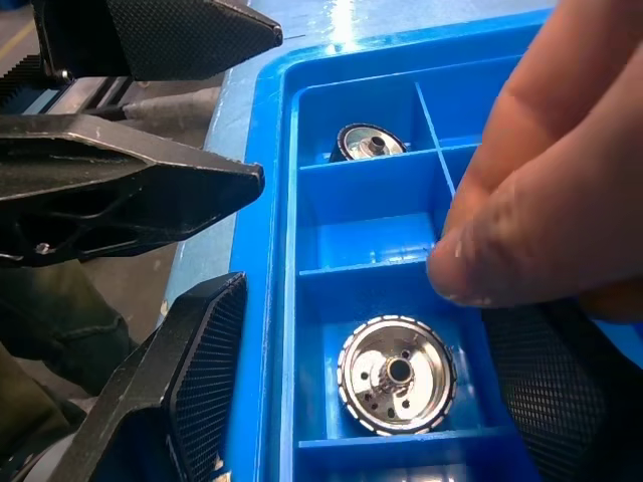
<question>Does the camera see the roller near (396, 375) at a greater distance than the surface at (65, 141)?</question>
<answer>Yes</answer>
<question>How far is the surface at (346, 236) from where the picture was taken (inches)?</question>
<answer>6.9 inches</answer>
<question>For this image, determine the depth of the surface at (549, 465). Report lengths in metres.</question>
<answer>0.070 metres</answer>
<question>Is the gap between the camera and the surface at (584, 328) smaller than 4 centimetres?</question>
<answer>No</answer>
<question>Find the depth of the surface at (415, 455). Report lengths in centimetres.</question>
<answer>10.3 centimetres</answer>
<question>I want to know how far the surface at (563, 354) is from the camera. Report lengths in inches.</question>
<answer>2.6 inches</answer>
